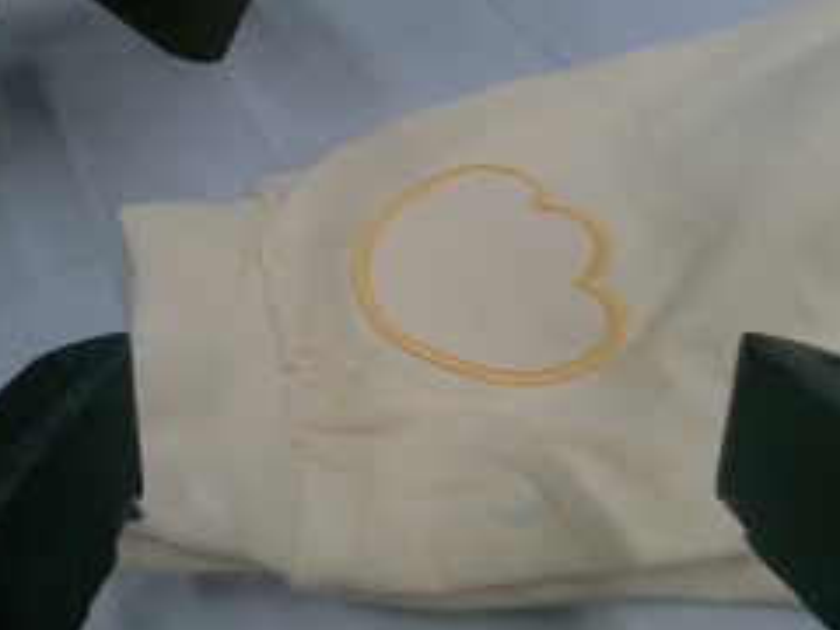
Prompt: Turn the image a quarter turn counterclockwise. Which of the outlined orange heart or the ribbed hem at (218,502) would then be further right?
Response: the ribbed hem

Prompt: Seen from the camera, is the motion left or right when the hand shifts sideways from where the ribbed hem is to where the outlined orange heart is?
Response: right

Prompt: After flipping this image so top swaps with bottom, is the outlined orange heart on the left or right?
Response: right

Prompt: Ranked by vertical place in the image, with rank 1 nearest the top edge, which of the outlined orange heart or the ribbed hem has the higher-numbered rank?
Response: the ribbed hem

